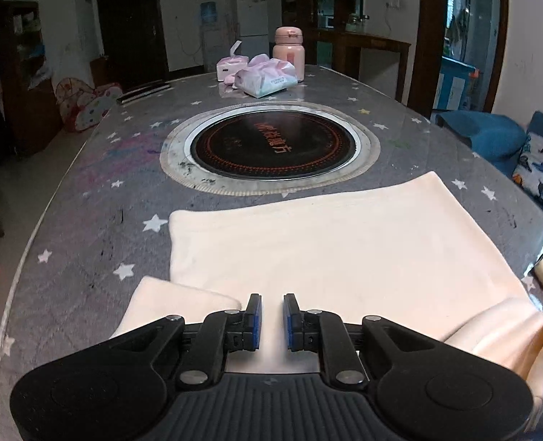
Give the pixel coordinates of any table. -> x=90, y=205
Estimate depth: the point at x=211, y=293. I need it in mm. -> The point at x=211, y=293 sits about 170 mm away.
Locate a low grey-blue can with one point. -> I can't answer that: there isn't a low grey-blue can in the photo.
